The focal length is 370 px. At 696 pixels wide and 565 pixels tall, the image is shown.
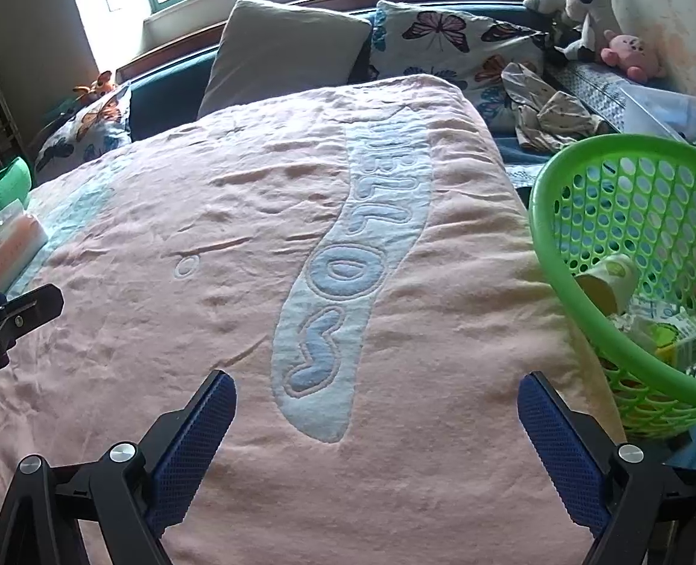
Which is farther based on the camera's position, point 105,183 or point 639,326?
point 105,183

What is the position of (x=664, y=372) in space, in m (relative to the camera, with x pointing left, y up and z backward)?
(-0.151, -0.045, -0.127)

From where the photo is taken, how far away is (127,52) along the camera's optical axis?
1388mm

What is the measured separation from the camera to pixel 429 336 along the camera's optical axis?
0.212 metres

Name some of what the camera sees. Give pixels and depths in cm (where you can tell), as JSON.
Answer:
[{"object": "green mesh basket", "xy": [675, 269]}, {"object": "paper cup", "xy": [608, 280], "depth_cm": 27.0}]

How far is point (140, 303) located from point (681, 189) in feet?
1.689

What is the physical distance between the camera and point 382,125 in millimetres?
419

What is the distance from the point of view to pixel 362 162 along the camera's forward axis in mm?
364

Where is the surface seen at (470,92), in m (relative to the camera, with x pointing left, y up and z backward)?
(-0.358, 0.569, -0.966)

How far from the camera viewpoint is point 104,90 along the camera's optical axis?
1162mm

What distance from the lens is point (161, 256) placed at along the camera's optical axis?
0.323 meters

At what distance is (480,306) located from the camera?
0.216 metres

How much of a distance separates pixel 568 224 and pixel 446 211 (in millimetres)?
119

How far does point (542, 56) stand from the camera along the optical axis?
0.944m

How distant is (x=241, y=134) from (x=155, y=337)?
1.122 feet

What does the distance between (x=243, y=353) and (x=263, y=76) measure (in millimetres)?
1110

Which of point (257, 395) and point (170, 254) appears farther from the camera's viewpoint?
point (170, 254)

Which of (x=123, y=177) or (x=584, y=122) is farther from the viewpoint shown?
(x=584, y=122)
